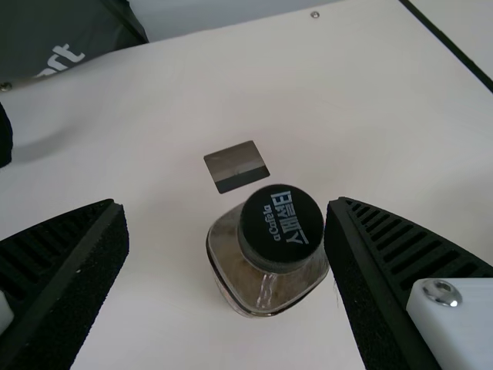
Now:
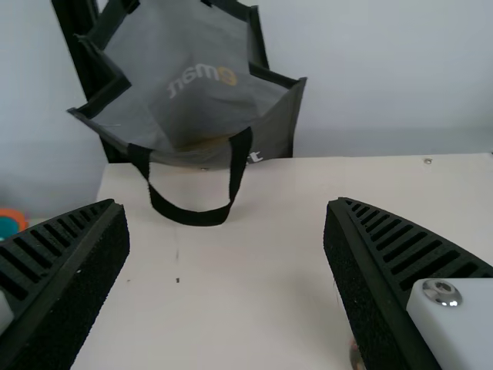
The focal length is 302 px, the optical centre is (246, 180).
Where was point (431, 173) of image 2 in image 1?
[320, 29]
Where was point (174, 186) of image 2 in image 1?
out of view
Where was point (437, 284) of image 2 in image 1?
on the gripper
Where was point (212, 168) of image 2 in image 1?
[17, 83]
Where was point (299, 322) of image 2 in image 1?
[155, 260]
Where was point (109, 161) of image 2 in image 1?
out of view
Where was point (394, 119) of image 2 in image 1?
out of view
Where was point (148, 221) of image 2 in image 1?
out of view
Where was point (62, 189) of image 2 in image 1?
out of view
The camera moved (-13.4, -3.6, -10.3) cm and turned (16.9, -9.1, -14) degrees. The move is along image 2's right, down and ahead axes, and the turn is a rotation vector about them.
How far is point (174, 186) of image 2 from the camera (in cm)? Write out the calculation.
Match in image 1: out of view, so can't triangulate
Depth by eye: about 49.9 cm
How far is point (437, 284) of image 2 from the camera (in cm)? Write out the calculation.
Match in image 1: it moves with the camera, so can't triangulate
Depth by eye: about 6.7 cm
